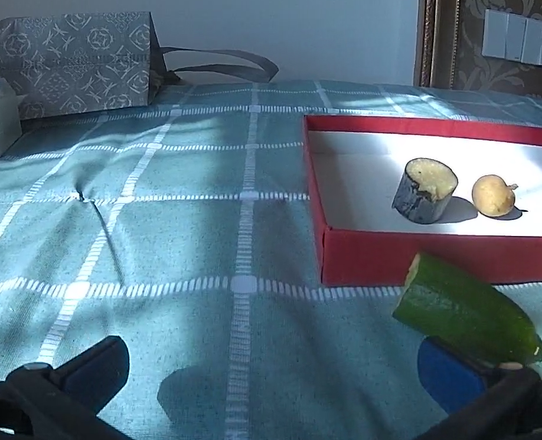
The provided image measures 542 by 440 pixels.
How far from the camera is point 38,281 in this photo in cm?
22.2

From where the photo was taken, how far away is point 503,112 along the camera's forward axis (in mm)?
554

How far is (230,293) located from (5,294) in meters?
0.128

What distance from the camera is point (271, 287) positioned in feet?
0.718

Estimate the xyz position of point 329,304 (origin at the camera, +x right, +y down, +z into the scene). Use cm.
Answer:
(2.9, 4.1, 21.4)

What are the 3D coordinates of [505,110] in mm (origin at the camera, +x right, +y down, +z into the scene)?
(345, -165, 571)

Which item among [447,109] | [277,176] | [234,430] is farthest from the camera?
[447,109]

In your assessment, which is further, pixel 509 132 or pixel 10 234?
pixel 509 132

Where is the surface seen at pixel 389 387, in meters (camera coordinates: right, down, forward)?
(0.049, 0.068, 0.166)

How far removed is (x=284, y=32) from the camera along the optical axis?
0.724 metres

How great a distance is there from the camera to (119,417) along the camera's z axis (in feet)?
0.500

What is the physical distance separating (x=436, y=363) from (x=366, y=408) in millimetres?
47

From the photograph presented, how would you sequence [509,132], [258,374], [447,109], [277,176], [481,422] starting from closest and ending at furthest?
[481,422]
[258,374]
[277,176]
[509,132]
[447,109]

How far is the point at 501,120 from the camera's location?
50.6cm

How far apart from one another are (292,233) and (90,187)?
0.559 ft

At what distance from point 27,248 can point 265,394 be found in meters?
0.186

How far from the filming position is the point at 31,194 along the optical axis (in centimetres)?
31.8

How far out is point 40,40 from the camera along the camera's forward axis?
1.494 ft

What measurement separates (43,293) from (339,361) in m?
0.158

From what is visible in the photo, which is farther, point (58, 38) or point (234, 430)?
point (58, 38)

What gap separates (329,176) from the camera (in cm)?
33.3

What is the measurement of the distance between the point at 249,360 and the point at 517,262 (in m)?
0.151

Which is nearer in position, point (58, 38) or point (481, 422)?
point (481, 422)
